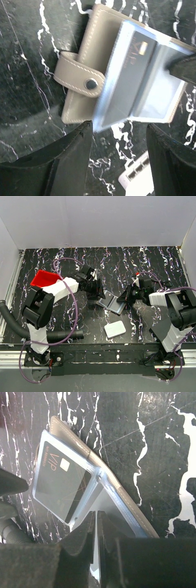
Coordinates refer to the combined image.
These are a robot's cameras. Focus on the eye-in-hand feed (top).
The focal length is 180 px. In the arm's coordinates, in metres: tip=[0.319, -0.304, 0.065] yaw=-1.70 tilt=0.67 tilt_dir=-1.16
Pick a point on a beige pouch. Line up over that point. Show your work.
Beige pouch: pixel (80, 91)
Where the gripper would land: (107, 115)
Offset right in the picture ≈ -0.020 m
Offset up in the picture ≈ 0.027 m
Picture right, in the arm's axes = (cos(yaw), sin(yaw)) = (cos(-1.70), sin(-1.70)) = (-0.129, -0.992)
Picture up, in the arm's axes = (-sin(yaw), cos(yaw)) = (0.992, -0.129)
Move = offset right × picture right + offset up × picture up = -0.020 × (-0.129, -0.992) + 0.027 × (0.992, -0.129) = (0.029, 0.016) m
Goal = tip + move = (0.319, -0.304) + (0.029, 0.016) = (0.348, -0.288) m
Distance to move = √(0.029² + 0.016²) = 0.033 m
Already lined up (within 0.02 m)? 0.033 ≥ 0.02, so no
